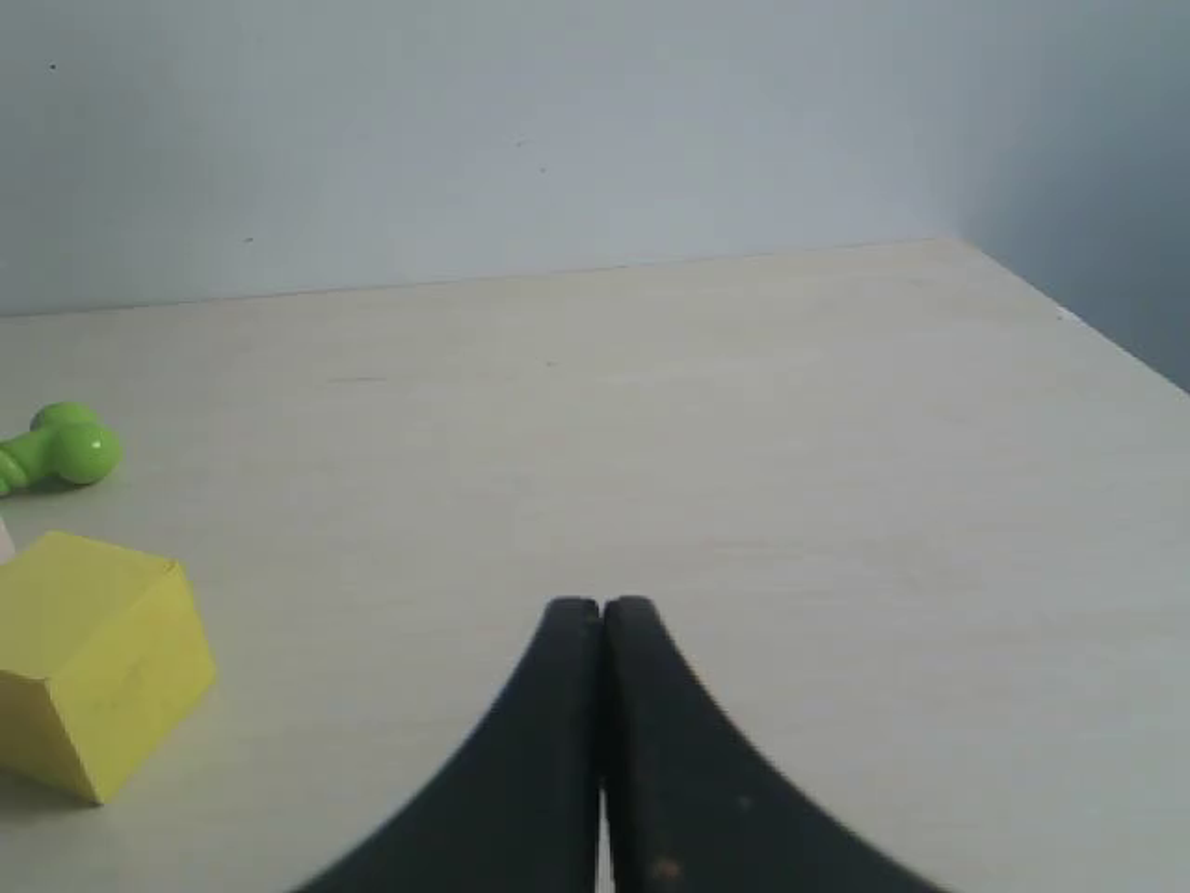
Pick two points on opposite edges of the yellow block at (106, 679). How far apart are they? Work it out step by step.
Physical size ≈ 8.7 cm
Opposite edges: (106, 544), (106, 799)
Apparent size = 799 − 544 = 255 px
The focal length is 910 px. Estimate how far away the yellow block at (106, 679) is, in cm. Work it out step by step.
Distance = focal length × physical size / apparent size = 910 × 8.7 / 255 = 31.0 cm
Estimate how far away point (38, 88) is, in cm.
59.4
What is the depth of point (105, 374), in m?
0.587
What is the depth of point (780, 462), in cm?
48.3
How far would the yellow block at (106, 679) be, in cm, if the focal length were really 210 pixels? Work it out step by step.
Distance = focal length × physical size / apparent size = 210 × 8.7 / 255 = 7.2 cm
